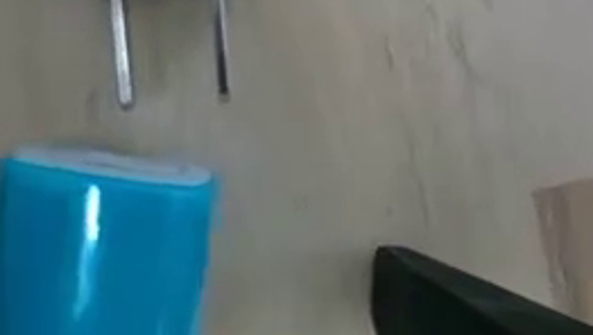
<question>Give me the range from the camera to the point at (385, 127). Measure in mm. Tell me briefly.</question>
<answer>Approximately 111 mm.</answer>
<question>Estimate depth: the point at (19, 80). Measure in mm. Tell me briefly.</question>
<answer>Depth: 107 mm.</answer>
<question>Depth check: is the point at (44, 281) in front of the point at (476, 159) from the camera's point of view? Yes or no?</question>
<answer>Yes</answer>
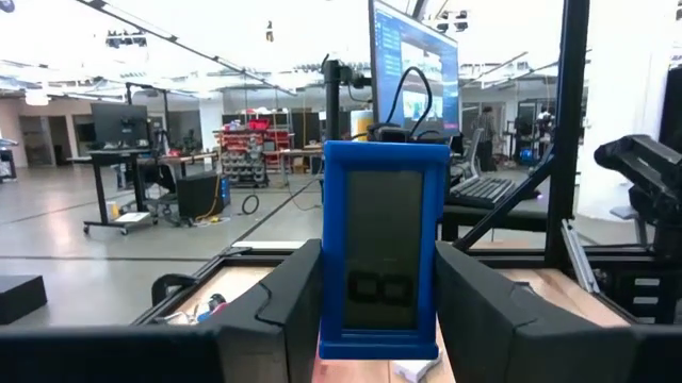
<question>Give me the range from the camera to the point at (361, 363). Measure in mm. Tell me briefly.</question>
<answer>Approximately 419 mm.</answer>
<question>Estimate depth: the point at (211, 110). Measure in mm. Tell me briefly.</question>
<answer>Depth: 4572 mm.</answer>
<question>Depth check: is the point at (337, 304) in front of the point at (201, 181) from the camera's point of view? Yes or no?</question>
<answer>Yes</answer>
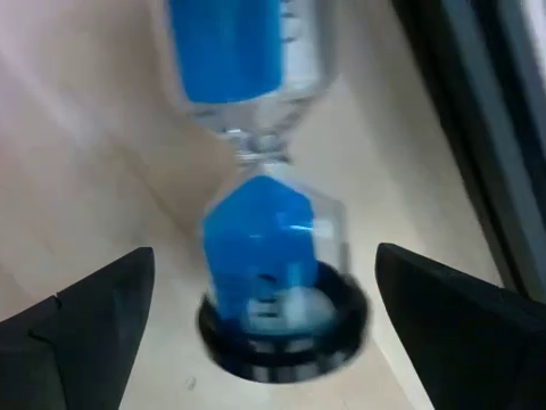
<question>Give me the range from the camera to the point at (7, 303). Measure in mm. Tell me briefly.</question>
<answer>Approximately 111 mm.</answer>
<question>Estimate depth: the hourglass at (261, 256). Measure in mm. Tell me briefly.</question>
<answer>Depth: 81 mm.</answer>
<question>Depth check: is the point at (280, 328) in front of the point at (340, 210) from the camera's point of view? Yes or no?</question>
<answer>Yes</answer>
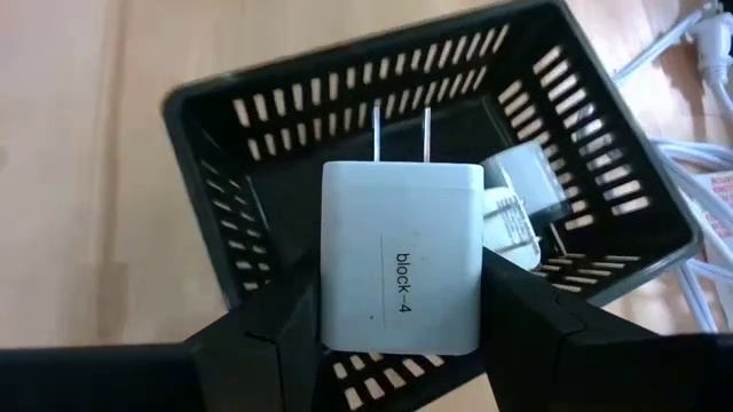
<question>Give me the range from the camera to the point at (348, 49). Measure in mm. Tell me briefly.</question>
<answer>Approximately 125 mm.</answer>
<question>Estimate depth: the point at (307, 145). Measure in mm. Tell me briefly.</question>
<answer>Depth: 161 mm.</answer>
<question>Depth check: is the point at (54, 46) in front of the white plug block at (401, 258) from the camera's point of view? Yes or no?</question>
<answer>No</answer>
